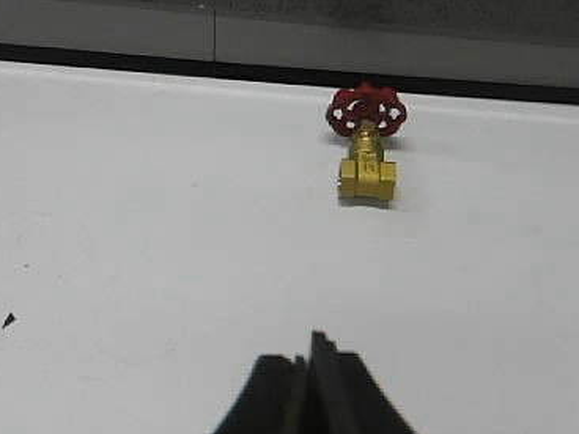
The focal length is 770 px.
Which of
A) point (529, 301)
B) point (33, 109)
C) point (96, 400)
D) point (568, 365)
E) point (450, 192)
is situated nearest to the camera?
point (96, 400)

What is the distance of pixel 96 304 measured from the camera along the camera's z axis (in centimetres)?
41.1

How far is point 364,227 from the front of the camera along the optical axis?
1.528ft

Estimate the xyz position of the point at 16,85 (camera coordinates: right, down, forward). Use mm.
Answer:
(-189, -91, 543)

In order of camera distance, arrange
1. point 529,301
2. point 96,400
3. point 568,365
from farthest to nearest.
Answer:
point 529,301 > point 568,365 > point 96,400

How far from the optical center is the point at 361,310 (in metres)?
0.42

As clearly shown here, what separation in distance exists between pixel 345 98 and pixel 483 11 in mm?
114

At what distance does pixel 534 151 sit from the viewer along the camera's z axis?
0.53m

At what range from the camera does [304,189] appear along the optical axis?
48.6 cm

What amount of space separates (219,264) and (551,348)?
18.6 cm

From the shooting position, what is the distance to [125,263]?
43.3cm

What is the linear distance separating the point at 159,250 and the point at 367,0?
0.22 metres

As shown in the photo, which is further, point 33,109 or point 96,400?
point 33,109

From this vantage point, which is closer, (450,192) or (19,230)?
(19,230)

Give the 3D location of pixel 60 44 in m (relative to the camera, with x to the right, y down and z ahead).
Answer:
(-0.164, -0.124, 0.562)

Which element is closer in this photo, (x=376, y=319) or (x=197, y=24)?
(x=376, y=319)

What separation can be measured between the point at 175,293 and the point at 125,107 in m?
0.17

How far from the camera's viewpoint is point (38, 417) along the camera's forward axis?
0.36 m

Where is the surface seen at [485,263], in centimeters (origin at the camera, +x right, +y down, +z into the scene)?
(11.5, 2.7, 45.0)

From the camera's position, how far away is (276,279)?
0.43 metres

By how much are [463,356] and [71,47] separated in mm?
355

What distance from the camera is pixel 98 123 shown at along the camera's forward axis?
519 mm

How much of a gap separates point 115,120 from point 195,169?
74 millimetres
